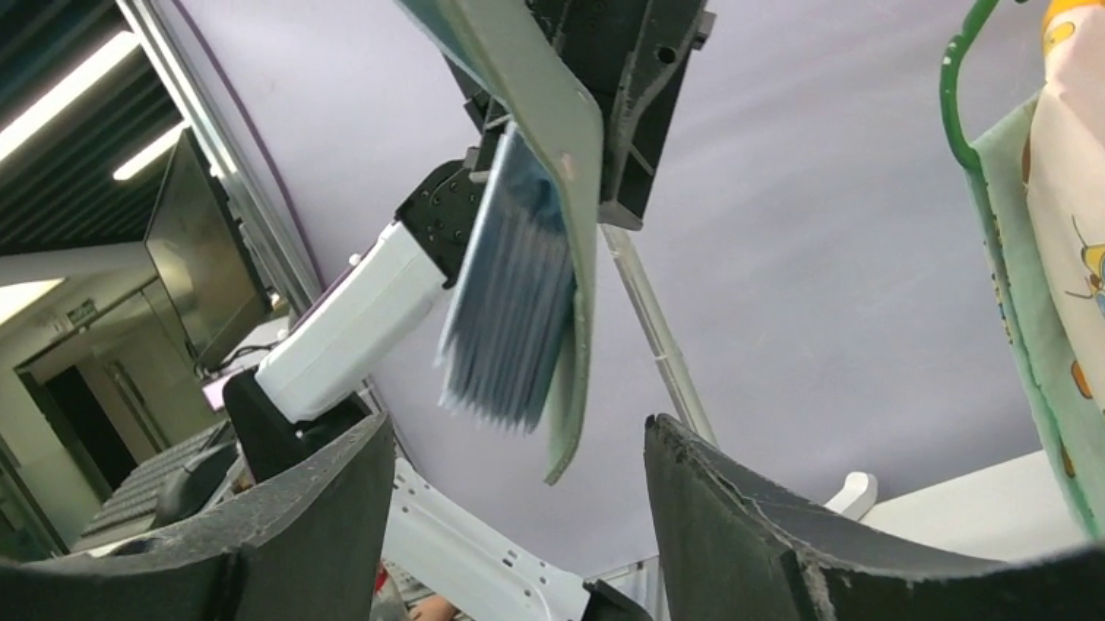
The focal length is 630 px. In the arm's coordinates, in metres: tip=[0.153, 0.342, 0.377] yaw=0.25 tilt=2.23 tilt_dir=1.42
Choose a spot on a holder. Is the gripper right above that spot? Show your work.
Holder: pixel (522, 292)
Going straight down, the gripper lands at: (517, 423)
Offset right in the image ≈ 0.015 m
Offset up in the image ≈ -0.008 m, after correcting for the viewing angle (in raw pixels, the point is above the landing spot)
Image right, in the arm's axes = (cos(yaw), sin(yaw)) = (cos(0.25), sin(0.25)) = (0.969, 0.247)
Image up, in the arm's axes = (-sin(yaw), cos(yaw)) = (-0.247, 0.969)
Move = offset right × image right + offset up × image up = 0.015 × (0.969, 0.247) + (-0.008) × (-0.247, 0.969) = (0.017, -0.004) m
New position = tip + move = (0.153, 0.342) + (0.017, -0.004) = (0.170, 0.338) m
Length of the move = √(0.017² + (-0.004)²) = 0.017 m
Lined up (within 0.02 m)? 0.017 < 0.02, so yes
